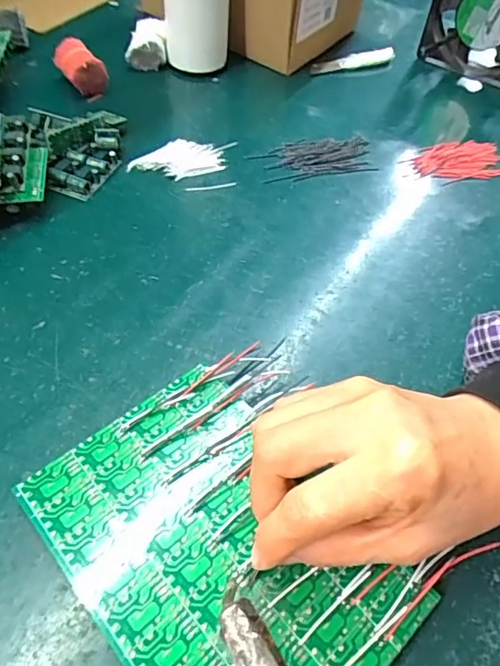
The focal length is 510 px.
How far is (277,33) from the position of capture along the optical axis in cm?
53.1

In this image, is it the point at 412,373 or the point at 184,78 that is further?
the point at 184,78

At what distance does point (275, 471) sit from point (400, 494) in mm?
50

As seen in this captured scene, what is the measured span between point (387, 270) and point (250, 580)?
240 millimetres

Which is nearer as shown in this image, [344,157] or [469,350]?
[469,350]

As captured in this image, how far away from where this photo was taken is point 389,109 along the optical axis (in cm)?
51.7

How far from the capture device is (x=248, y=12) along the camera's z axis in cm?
53.2

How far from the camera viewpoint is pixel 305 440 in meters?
0.203

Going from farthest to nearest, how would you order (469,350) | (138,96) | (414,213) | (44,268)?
(138,96), (414,213), (44,268), (469,350)

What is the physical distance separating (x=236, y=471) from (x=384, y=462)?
96mm

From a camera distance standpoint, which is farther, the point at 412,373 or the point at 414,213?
the point at 414,213

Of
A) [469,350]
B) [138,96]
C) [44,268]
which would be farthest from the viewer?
[138,96]

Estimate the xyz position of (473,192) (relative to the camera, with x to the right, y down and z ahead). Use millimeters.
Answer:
(194, -123, 440)

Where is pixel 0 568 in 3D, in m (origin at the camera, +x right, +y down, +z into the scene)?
(-0.115, 0.109, 0.233)

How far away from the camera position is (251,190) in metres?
0.427

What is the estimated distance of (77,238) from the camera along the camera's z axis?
1.231 feet

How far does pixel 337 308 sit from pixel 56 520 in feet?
0.703

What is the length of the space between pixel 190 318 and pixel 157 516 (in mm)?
136

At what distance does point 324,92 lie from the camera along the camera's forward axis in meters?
0.526

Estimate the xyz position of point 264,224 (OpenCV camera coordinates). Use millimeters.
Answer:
(12, -87, 404)

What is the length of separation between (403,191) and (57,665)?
405 millimetres

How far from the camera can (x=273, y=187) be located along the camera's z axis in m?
0.429

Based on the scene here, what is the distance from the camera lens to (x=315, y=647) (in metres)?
0.213
